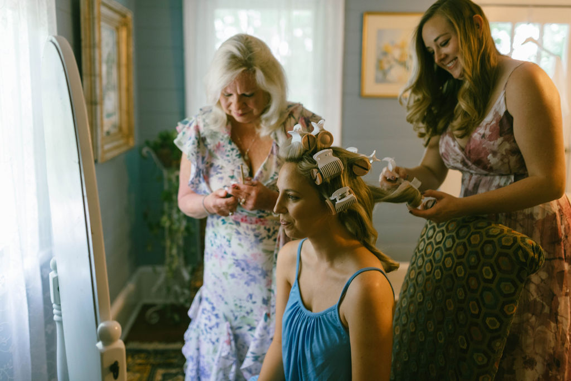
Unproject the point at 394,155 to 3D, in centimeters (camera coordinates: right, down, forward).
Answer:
(84, -27, 383)

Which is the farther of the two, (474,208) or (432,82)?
(432,82)

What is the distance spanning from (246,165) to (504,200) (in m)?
0.84

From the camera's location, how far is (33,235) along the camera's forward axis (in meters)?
1.52

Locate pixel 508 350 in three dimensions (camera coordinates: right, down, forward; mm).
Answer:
(563, 404, 1258)

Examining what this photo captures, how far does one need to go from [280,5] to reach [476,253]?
2.83 meters

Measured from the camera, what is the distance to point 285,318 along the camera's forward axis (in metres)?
1.30

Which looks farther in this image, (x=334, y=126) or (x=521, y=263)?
(x=334, y=126)

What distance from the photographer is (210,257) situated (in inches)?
72.6

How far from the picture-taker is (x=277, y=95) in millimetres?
1681

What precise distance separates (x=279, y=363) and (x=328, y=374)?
0.20m

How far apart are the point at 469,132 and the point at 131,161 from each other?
2537 millimetres

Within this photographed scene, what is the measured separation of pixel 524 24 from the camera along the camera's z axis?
3516 mm

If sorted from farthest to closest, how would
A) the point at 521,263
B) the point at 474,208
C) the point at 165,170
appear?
the point at 165,170 → the point at 474,208 → the point at 521,263

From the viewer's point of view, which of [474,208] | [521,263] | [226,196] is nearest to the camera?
[521,263]

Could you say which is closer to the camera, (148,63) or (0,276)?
(0,276)

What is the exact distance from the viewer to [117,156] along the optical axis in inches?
123

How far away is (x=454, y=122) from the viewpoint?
1556mm

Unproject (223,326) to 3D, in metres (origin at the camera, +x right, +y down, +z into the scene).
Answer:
(-0.22, 0.48, 1.76)

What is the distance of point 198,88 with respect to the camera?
358cm

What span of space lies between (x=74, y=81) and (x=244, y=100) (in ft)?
2.35

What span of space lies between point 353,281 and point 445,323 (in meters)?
0.26

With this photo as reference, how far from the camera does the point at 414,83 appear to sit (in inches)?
67.9
